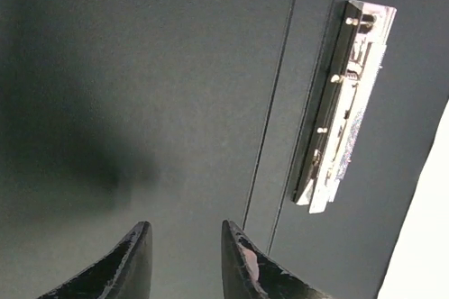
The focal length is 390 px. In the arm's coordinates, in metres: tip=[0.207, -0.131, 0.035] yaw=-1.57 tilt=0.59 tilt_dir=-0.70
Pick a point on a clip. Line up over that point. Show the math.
Clip: at (343, 104)
Going straight down, the gripper lands at: (160, 200)
Gap right in the picture ≈ 0.088 m
Gap up in the picture ≈ 0.036 m
Picture right, in the arm's axes = (cos(yaw), sin(yaw)) = (cos(-1.57), sin(-1.57)) = (0.001, -1.000)
Picture up, in the arm's axes = (-sin(yaw), cos(yaw)) = (1.000, 0.001)
Move = gap right * picture right + gap up * picture up = 0.088 * (0.001, -1.000) + 0.036 * (1.000, 0.001) = (0.036, -0.088) m
Target = tip + move = (0.207, -0.131) + (0.036, -0.088) = (0.243, -0.219) m
Distance to move = sqrt(0.036^2 + (-0.088)^2) = 0.095 m
Lined up before the move (within 0.02 m)? 0.095 >= 0.02, so no
